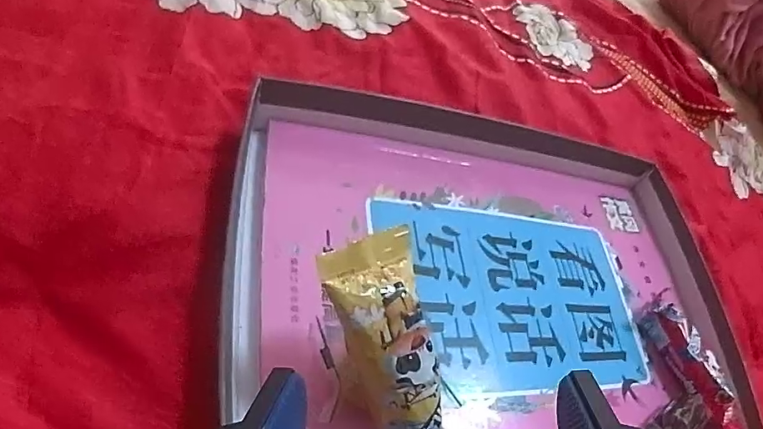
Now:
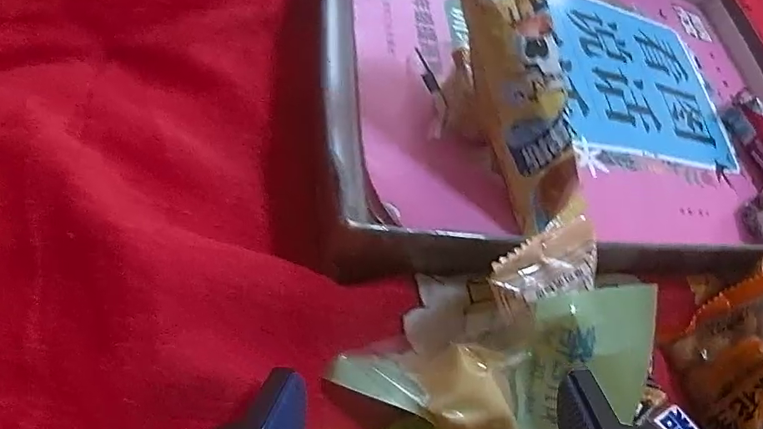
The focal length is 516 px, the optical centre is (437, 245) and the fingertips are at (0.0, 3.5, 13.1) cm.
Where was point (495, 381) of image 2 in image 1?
out of view
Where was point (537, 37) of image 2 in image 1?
[409, 353]
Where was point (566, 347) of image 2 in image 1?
out of view
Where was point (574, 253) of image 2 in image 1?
out of view
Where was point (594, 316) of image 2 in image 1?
out of view
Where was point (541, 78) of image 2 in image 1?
[413, 389]
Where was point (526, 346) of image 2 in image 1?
out of view
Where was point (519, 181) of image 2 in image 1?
out of view
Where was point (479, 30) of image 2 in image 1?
[355, 348]
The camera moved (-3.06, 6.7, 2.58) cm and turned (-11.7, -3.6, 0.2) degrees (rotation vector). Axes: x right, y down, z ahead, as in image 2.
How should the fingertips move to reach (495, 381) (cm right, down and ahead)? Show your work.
In image 1: out of view, so can't triangulate
Estimated depth ≈ 13.6 cm
Right of the camera = (x - centre x) × depth / focal length = (495 - 437) × 13.6 / 516 = 1.5 cm
Down from the camera = (y - centre y) × depth / focal length = (381 - 245) × 13.6 / 516 = 3.6 cm
Offset = (right, down, depth) - fingertips = (1.5, 3.6, 13.6) - (0.0, 3.5, 13.1) = (1.5, 0.1, 0.5) cm
Would the fingertips close on that exact spot? yes
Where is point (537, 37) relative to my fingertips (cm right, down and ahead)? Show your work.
In image 1: (409, 353)
Lens distortion: too large to triangulate
Estimated depth ≈ 15.4 cm
Right of the camera ≈ 3.2 cm
Down from the camera ≈ -6.7 cm
Offset = (right, down, depth) - fingertips = (3.2, -6.7, 15.4) - (0.0, 3.5, 13.1) = (3.2, -10.2, 2.3) cm
Would the fingertips close on that exact spot? no
